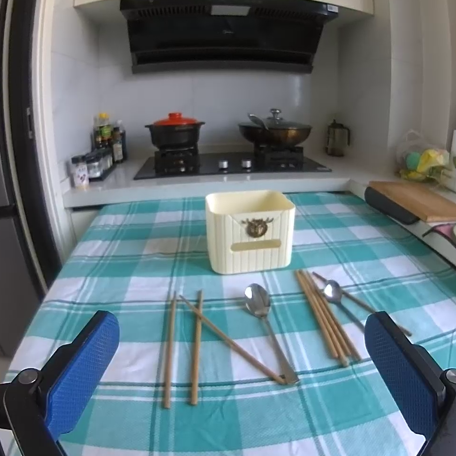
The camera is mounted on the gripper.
In which direction, left or right, would the teal-and-white checked cloth near x=315, y=453 need to slide to be horizontally centred in this wrist-camera image?
Options: right | left
left
Does the cream ribbed utensil box near x=249, y=225 measure wider than 0.2m?
Options: Yes | No
No
The wok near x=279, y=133 is staying where it is; to get the cream ribbed utensil box near x=249, y=225 there, must it go farther from the camera or closer to it?
Options: closer | farther
farther
Tell me whether the teal-and-white checked cloth near x=315, y=453 needs to go down or up in the image to reach the wok.
Options: up | down
up
vertically in the picture, does the cream ribbed utensil box near x=249, y=225 go down or up to reach the wok?
Options: down | up
up
To reach where the teal-and-white checked cloth near x=315, y=453 sits, must the cream ribbed utensil box near x=249, y=225 move closer to the camera or farther from the camera?
Options: farther | closer
closer
